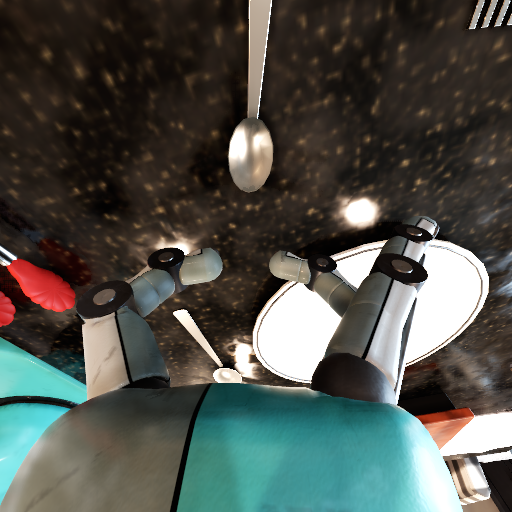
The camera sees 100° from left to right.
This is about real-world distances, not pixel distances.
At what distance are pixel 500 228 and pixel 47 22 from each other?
0.349 metres

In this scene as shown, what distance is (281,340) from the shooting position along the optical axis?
10.30 inches

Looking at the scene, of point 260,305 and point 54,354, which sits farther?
point 54,354

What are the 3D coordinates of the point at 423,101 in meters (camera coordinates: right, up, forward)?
(0.104, 0.096, 0.134)

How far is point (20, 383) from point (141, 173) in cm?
40.2

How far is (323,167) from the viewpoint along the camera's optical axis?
0.153 metres

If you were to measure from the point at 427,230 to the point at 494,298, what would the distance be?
27.9 centimetres

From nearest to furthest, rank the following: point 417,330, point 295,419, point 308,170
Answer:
point 295,419 < point 308,170 < point 417,330

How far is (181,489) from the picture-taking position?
0.024 meters

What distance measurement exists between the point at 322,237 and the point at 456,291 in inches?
6.56

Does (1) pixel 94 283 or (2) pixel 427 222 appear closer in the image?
(2) pixel 427 222

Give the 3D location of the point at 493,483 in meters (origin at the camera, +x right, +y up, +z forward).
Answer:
(2.671, -2.559, 2.418)

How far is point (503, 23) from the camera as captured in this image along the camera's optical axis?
0.378ft

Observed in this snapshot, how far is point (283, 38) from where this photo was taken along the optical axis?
0.113m

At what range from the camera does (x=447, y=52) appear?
121 mm

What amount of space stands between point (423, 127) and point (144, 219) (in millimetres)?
207

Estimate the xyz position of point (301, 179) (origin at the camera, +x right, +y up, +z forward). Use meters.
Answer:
(0.033, 0.056, 0.157)

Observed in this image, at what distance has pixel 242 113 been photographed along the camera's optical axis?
0.131 meters

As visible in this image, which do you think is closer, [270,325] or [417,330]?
[270,325]

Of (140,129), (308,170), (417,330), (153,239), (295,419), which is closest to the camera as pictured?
(295,419)

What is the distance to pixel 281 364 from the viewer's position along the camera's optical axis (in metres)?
0.289

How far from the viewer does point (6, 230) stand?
0.164m

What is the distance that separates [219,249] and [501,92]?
215mm
